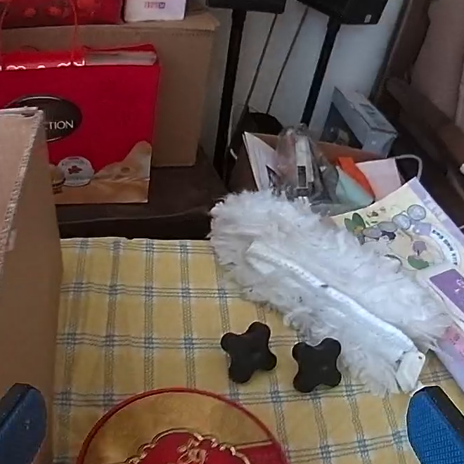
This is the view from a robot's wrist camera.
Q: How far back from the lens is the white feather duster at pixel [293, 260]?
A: The white feather duster at pixel [293, 260] sits about 33 centimetres away.
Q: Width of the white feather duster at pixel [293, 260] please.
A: About 8 centimetres.
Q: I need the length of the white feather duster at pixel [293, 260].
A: About 20 centimetres, I think.
